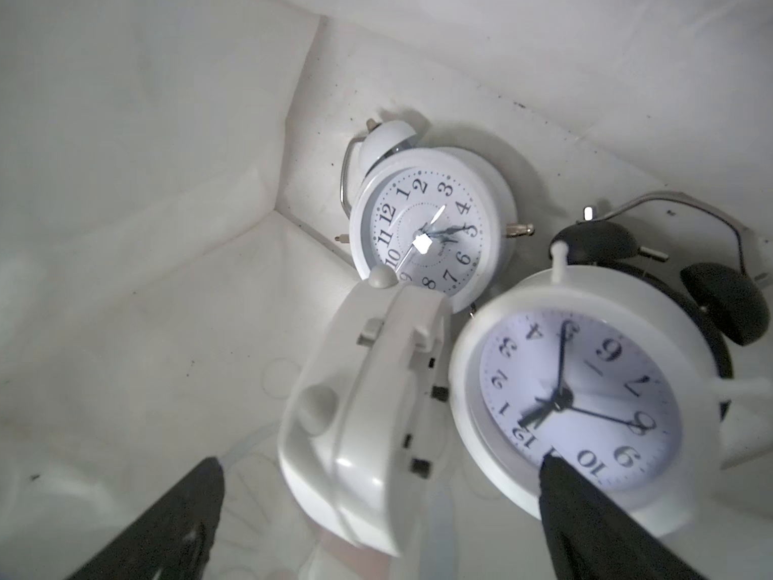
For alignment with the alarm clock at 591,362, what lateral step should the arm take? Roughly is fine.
Right 7 cm.
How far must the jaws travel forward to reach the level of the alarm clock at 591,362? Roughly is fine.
4 cm.
